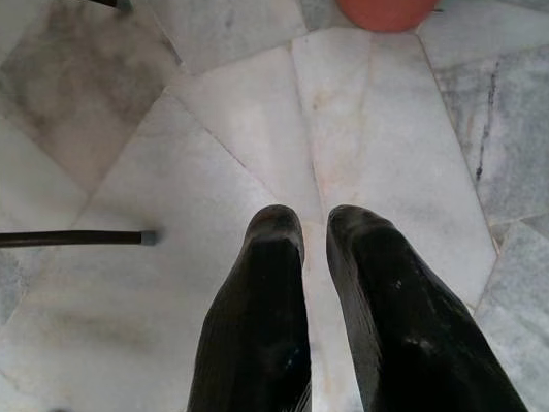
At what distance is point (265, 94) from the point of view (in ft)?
2.452

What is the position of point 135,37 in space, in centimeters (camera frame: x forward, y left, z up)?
(78.7, 26.9, 32.6)

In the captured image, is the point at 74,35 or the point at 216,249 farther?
the point at 74,35

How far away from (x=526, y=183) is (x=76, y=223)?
2.520ft

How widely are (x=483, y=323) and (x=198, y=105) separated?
1.957 ft

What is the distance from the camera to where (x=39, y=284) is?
69.6cm

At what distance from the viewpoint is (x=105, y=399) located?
0.650m

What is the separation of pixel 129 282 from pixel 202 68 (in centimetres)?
40.4

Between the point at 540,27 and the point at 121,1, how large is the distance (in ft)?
2.617

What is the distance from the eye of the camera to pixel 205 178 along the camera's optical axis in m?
0.720

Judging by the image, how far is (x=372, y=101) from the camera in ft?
2.412

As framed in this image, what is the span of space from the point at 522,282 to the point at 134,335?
2.042 ft

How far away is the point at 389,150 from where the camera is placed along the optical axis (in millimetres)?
716

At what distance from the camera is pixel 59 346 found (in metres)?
0.673

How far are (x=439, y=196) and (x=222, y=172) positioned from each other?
1.209 ft

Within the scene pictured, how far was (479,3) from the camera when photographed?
77.0 centimetres

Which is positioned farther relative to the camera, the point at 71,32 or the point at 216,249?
the point at 71,32

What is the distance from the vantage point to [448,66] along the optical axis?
2.442 ft

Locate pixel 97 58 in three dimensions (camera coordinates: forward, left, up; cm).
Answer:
(78.3, 34.1, 28.5)

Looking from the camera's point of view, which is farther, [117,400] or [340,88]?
[340,88]

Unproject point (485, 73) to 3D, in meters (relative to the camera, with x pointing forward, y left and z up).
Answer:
(0.739, -0.380, 0.238)
